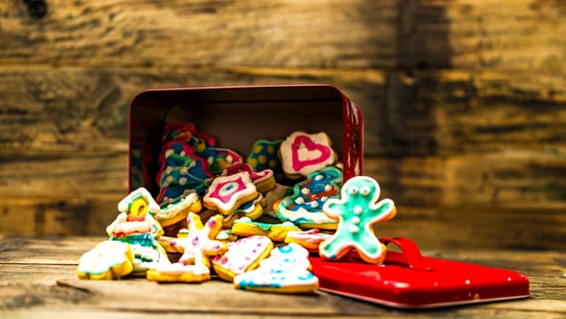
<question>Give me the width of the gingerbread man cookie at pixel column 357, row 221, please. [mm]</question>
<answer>Around 63 mm.</answer>
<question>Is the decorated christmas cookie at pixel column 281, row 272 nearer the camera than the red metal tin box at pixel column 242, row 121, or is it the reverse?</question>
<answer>The decorated christmas cookie.</answer>
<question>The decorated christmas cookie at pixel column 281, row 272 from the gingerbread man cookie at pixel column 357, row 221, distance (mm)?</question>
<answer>Around 101 mm.</answer>
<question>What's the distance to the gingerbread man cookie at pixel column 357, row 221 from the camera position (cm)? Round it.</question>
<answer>Around 91 cm.</answer>
